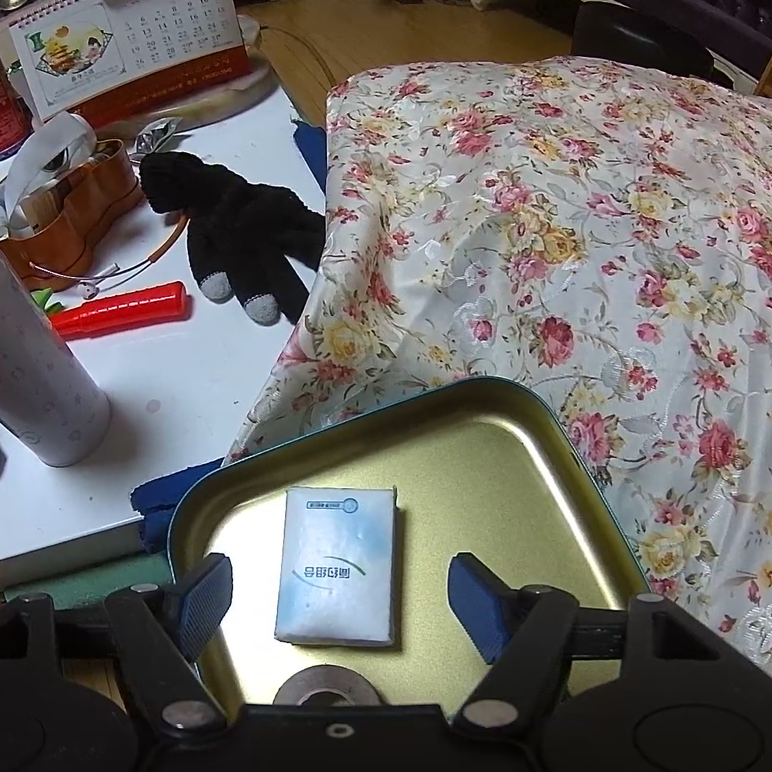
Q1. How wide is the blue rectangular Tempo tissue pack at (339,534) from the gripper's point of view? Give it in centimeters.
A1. 4.8 cm

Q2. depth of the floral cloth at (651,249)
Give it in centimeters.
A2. 23.6 cm

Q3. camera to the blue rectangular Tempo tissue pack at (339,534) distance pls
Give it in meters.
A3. 0.222 m

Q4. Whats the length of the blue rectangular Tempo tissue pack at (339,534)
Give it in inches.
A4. 2.7 in

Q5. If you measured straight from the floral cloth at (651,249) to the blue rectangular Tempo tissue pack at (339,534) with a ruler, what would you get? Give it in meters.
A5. 0.232 m

